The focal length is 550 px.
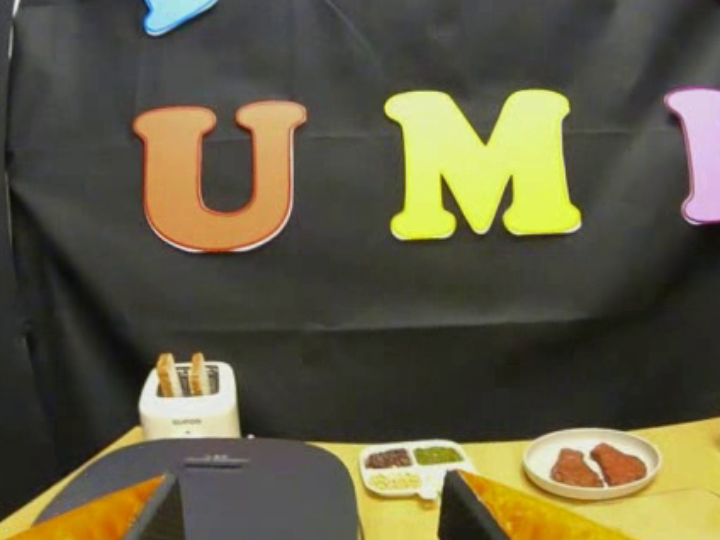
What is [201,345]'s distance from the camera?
0.923 m

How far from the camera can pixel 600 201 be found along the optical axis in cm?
92.3

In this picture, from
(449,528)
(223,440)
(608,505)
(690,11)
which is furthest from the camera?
(690,11)

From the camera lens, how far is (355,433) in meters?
0.954

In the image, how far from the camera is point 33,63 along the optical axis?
2.817 ft

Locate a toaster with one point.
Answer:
(189, 401)

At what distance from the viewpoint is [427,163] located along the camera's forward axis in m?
0.941

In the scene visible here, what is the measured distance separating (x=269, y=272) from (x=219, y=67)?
442 millimetres

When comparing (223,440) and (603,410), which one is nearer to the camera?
(223,440)

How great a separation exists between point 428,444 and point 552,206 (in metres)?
0.515

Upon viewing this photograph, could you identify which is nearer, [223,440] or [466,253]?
[223,440]

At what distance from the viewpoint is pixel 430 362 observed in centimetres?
94.8

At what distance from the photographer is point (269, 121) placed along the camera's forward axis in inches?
36.40

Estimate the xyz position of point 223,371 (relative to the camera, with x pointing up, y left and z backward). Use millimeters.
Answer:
(-166, 194, -748)

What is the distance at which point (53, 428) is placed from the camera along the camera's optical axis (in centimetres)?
93.0

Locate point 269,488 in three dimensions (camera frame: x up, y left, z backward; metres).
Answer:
(-0.170, 0.060, -0.340)

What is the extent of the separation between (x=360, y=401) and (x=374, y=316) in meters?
0.178

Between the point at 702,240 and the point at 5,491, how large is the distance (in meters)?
1.438

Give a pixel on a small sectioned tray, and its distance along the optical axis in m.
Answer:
[415, 464], 0.730 m
